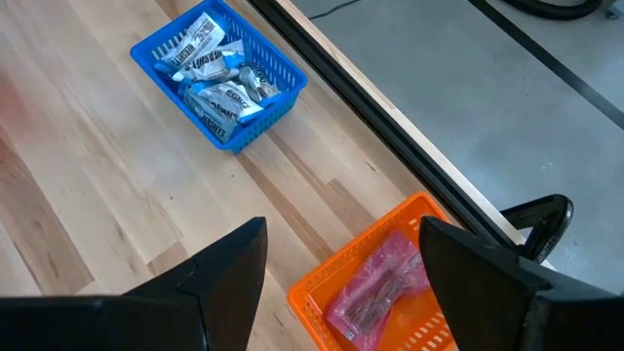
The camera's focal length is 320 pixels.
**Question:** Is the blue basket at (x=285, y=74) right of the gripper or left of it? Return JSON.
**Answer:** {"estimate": "left"}

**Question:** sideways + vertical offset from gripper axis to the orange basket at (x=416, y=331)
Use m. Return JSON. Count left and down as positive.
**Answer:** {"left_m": -0.081, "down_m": 0.184}

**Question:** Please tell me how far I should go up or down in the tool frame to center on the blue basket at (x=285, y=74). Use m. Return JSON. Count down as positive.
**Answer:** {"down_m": -0.038}

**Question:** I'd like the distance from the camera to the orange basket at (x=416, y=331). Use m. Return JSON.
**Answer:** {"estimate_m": 0.295}

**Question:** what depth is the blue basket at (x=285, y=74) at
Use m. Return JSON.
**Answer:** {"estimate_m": 0.337}

